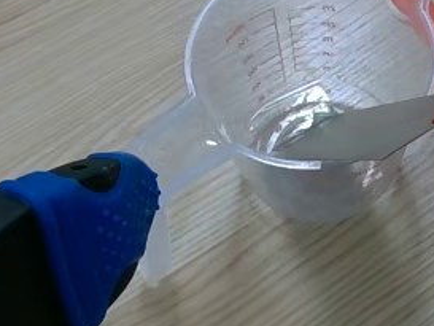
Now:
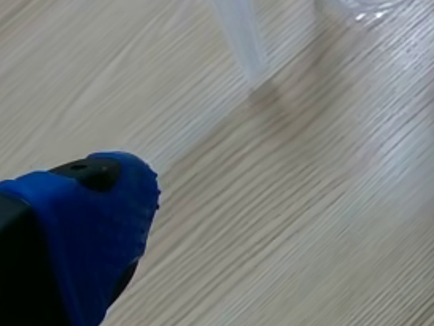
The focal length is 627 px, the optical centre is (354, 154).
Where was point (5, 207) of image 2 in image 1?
on the gripper
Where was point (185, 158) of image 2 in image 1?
out of view
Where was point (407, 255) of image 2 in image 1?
out of view
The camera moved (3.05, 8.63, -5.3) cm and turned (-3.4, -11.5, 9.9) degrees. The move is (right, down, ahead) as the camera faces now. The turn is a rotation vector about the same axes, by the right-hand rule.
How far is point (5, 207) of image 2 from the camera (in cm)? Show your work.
Match in image 1: it moves with the camera, so can't triangulate
Estimated depth: about 8.1 cm
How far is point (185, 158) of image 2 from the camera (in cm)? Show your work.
Match in image 1: out of view, so can't triangulate
Estimated depth: about 33.6 cm
